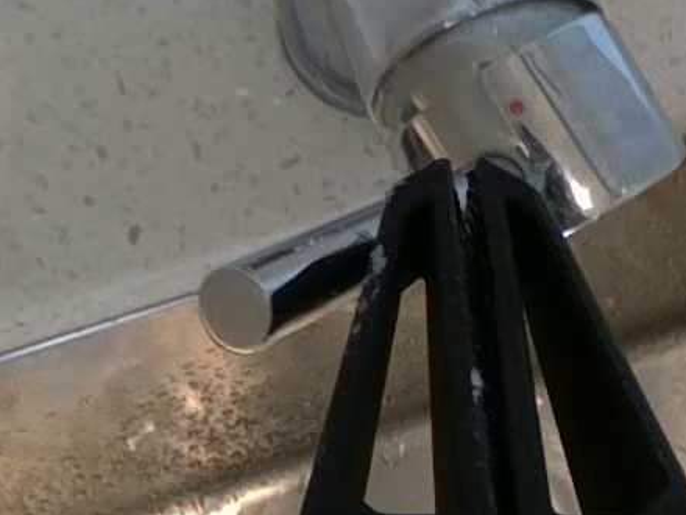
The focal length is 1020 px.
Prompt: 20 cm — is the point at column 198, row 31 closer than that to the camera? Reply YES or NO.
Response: NO

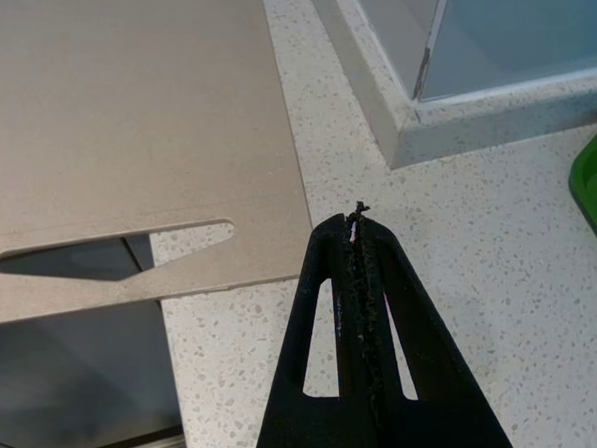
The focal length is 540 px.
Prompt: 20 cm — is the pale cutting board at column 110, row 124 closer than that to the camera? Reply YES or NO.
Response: NO

